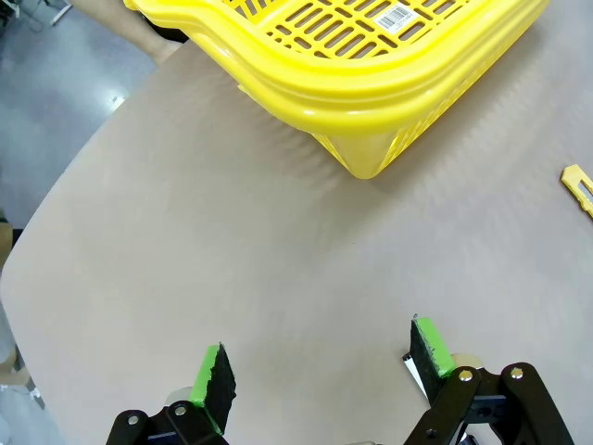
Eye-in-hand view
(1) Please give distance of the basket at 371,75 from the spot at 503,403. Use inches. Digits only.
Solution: 5.1
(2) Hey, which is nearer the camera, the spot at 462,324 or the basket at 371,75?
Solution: basket at 371,75
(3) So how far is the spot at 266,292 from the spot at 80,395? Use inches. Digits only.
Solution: 9.7
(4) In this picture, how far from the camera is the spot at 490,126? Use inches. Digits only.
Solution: 9.2
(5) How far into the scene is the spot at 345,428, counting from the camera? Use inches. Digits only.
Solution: 8.8
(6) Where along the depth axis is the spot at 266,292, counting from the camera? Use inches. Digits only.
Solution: 9.9
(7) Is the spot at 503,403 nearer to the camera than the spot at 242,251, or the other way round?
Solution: spot at 503,403
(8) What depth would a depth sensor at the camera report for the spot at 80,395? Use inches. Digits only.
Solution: 10.8
